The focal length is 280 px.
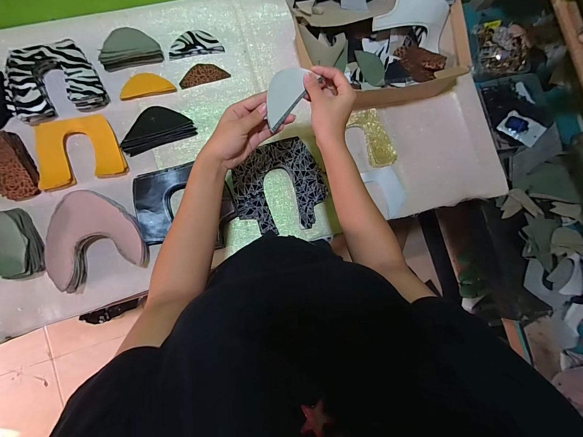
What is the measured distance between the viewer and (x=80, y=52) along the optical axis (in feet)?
1.80

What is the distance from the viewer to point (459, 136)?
670 millimetres

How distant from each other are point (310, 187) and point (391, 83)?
0.31m

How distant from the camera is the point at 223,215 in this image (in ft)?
1.87

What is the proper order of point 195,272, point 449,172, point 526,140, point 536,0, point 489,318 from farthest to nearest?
point 489,318 > point 536,0 > point 526,140 > point 449,172 > point 195,272

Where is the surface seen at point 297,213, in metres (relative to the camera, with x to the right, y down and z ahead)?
(0.013, -0.012, 0.612)

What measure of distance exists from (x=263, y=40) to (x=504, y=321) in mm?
1039

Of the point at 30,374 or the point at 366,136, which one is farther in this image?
the point at 30,374

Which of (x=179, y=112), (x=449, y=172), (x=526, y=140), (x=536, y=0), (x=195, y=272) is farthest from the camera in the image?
(x=536, y=0)

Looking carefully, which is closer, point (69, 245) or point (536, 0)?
point (69, 245)

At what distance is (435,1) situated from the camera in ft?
1.89

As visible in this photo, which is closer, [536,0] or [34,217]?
[34,217]

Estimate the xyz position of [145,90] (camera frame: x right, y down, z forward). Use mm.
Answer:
(-313, -274, 595)

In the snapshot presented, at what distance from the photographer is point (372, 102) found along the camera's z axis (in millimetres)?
651

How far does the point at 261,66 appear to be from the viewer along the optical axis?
642 mm

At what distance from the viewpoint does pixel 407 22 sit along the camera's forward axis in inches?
23.23

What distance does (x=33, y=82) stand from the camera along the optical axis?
530mm

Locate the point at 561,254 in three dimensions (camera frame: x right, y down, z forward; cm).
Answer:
(79.4, 10.7, 81.3)

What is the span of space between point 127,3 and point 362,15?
0.52 m

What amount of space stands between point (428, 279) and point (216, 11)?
1.38 meters

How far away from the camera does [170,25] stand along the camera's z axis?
597 millimetres

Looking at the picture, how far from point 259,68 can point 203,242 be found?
460mm

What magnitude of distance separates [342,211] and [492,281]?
676mm
